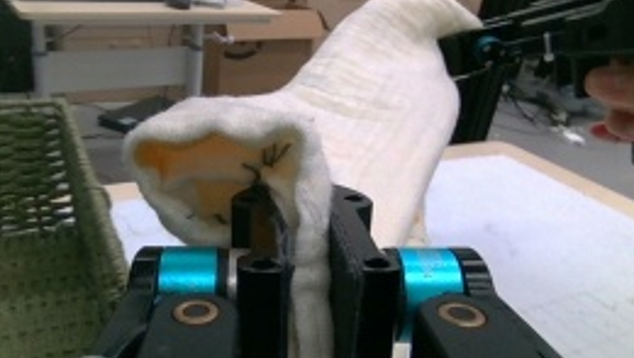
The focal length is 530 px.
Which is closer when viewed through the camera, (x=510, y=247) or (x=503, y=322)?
(x=503, y=322)

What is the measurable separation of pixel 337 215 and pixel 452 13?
25.1 cm

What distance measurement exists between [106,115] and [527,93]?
274.0cm

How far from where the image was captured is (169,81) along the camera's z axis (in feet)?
6.755

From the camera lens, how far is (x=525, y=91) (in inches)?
148.37

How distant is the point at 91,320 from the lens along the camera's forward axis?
340mm

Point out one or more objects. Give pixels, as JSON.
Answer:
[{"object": "cloth", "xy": [362, 142]}]

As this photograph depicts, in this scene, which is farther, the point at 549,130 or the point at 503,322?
the point at 549,130

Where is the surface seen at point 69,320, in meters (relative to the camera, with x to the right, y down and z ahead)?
(-0.168, 0.096, 0.336)

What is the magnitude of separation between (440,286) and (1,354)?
0.318 m

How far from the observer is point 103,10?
141.0 centimetres

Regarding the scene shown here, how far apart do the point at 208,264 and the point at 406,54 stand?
0.766 feet

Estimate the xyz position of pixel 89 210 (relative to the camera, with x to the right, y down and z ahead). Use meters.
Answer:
(-0.146, 0.020, 0.322)

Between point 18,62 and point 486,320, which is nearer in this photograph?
point 486,320

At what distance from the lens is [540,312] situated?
44.6 centimetres

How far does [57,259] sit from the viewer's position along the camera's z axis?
0.387 metres

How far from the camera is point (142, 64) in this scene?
1.964m

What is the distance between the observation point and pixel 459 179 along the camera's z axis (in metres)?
0.671
